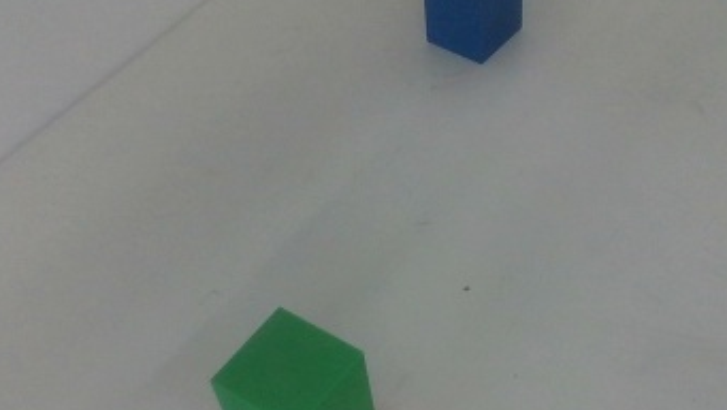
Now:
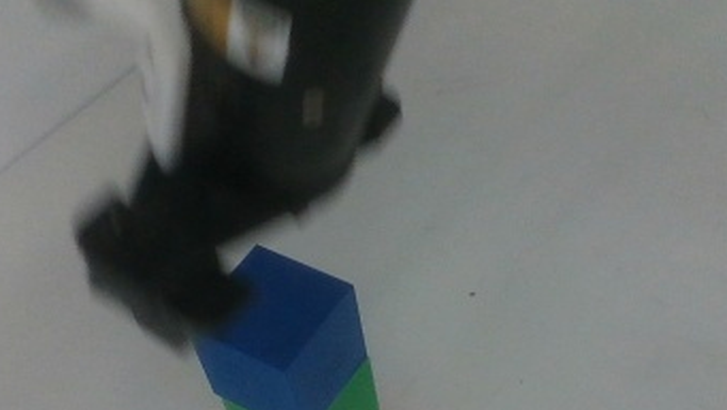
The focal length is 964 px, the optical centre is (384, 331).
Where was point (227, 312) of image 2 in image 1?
moved
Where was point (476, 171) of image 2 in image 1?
[470, 167]
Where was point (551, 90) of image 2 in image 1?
[545, 85]
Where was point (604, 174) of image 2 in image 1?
[598, 169]
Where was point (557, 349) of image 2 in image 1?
[551, 344]
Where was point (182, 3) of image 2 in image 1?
moved
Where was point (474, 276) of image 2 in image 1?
[468, 271]
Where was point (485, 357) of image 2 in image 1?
[479, 352]
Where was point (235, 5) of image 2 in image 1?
moved
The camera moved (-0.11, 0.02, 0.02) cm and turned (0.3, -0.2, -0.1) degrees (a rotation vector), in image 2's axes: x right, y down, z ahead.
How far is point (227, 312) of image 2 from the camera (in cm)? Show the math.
Match in image 1: it moved, so can't triangulate
Depth by eye: about 31.2 cm
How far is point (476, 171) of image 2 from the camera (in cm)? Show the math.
Match in image 1: (470, 167)
Lens distortion: small
Without the rotation = (470, 167) rotated by (-0.3, 0.2, 0.1) degrees = (474, 172)
Parallax in x = 474 - 476 = -2 px, too small to triangulate
Depth by eye: about 67.2 cm
